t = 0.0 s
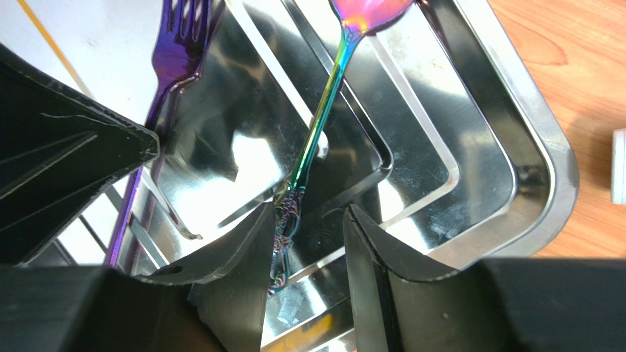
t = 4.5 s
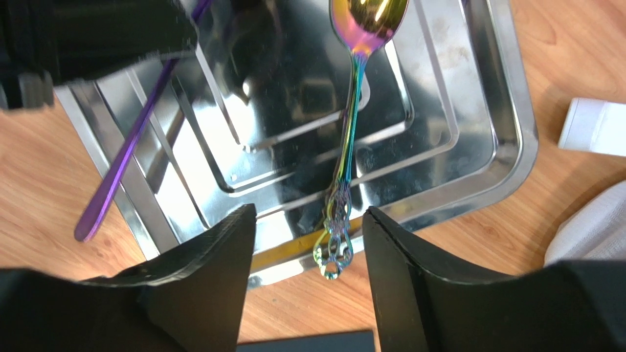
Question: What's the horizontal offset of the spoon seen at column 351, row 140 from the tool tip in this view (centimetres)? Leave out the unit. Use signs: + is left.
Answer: -2.7

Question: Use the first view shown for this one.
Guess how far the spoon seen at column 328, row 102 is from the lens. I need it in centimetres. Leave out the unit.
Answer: 14.8

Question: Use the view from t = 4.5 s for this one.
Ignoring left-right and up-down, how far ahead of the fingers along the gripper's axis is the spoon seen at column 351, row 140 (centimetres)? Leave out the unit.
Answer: 6.0

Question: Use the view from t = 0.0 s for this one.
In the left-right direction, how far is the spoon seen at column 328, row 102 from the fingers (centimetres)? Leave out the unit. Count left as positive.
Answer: -0.9

